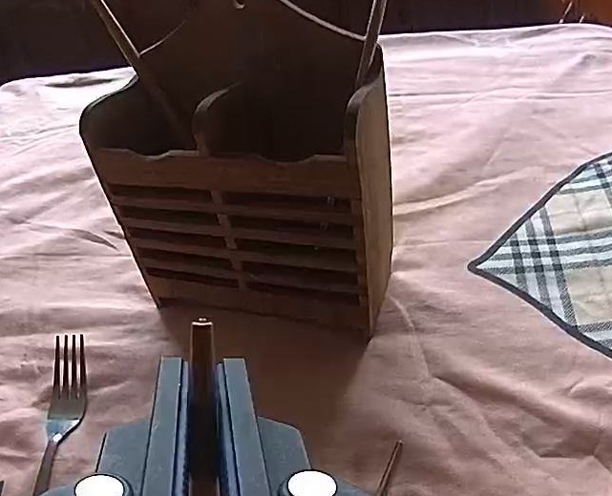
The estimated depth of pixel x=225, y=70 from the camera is 31 cm.
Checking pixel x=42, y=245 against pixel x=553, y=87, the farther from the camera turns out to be pixel x=553, y=87.
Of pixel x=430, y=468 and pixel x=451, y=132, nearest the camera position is pixel x=430, y=468.
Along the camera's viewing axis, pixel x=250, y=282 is 33 cm out.
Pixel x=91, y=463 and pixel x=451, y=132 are 36 cm apart.
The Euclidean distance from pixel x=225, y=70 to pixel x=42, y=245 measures 22 cm.
